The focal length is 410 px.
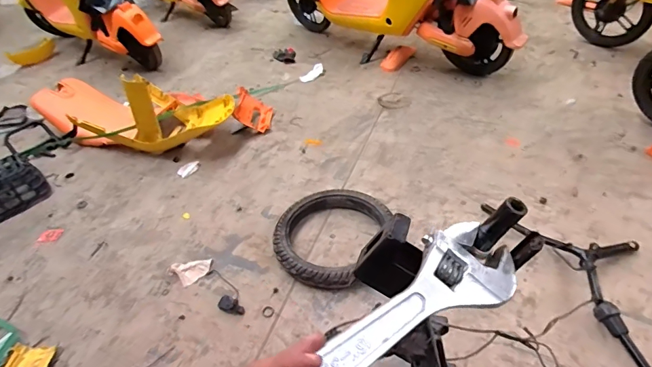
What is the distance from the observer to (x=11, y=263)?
3.998 feet

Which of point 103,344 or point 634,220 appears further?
point 634,220

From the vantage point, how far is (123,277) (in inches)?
46.02

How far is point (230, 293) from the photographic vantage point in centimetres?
113.7

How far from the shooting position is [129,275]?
117.4 cm

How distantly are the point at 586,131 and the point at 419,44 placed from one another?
1.01 meters

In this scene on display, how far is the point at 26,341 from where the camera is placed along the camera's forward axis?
1.01 m

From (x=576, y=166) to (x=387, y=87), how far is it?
2.982 feet

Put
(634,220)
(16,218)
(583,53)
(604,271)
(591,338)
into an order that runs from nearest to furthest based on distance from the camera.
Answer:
1. (591,338)
2. (604,271)
3. (634,220)
4. (16,218)
5. (583,53)

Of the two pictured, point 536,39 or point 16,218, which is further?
point 536,39

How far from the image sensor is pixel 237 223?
4.416 feet

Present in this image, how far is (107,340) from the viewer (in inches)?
41.06

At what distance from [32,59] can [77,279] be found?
1539 mm

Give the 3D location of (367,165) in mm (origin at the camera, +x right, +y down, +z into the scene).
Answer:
(155, -71, 1526)

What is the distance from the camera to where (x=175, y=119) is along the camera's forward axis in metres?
1.70

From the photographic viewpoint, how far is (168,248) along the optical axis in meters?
1.26

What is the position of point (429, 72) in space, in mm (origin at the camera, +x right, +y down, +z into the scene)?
(534, -577, 2072)

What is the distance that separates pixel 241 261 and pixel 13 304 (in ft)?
2.17

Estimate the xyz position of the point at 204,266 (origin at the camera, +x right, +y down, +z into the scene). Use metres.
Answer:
(-0.356, 0.242, 1.200)

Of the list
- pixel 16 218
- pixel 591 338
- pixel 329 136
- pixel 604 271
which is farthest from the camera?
pixel 329 136

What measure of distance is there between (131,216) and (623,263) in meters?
1.48

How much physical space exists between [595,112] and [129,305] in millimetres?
1825
